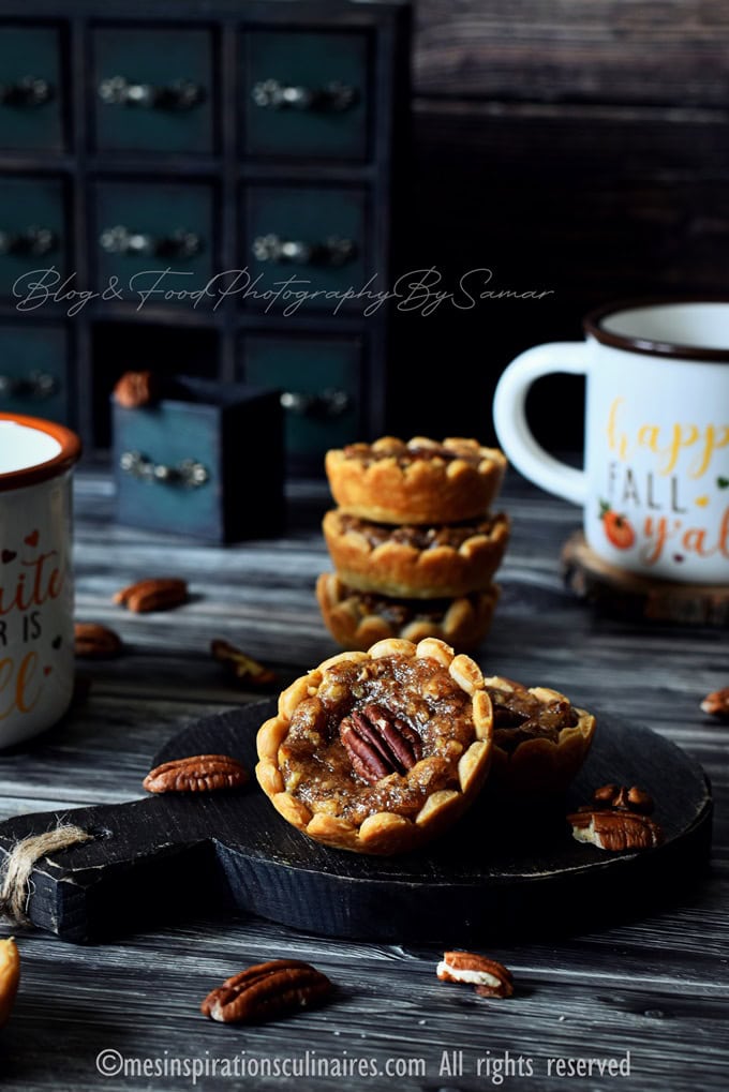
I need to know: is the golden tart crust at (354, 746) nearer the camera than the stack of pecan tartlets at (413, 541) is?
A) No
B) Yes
B
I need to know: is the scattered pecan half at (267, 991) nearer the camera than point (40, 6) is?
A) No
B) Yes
B
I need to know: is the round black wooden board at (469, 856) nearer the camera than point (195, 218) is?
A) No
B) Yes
B
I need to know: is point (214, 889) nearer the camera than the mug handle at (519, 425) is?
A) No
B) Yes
B
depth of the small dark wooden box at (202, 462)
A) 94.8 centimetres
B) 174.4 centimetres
A
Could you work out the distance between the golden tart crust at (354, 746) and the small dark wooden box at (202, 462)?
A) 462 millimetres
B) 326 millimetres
B
